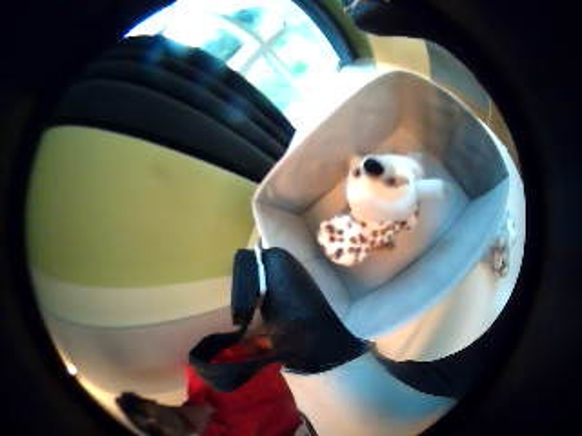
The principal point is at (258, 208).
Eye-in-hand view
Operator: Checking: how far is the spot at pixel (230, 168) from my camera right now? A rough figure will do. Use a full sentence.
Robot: In camera coordinates, the spot at pixel (230, 168) has a depth of 42 centimeters.
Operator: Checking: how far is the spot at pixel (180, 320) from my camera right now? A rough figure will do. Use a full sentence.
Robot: In camera coordinates, the spot at pixel (180, 320) has a depth of 25 centimeters.
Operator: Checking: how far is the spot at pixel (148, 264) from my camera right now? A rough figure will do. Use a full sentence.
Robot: In camera coordinates, the spot at pixel (148, 264) has a depth of 26 centimeters.
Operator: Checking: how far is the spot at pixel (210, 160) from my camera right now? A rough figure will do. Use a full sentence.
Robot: In camera coordinates, the spot at pixel (210, 160) has a depth of 37 centimeters.
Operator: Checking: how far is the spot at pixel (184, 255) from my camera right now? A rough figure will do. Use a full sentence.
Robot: In camera coordinates, the spot at pixel (184, 255) has a depth of 32 centimeters.
